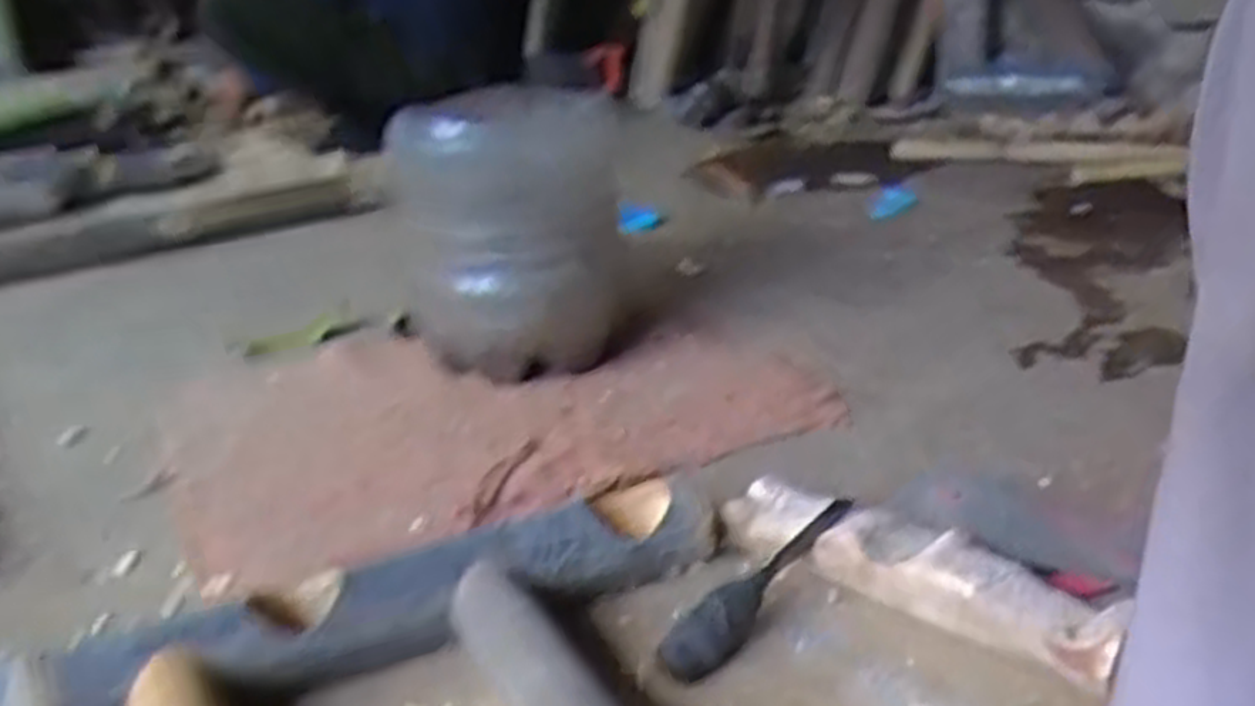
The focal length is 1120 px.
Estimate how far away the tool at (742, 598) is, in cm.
79.9
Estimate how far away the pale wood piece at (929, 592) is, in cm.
80.5
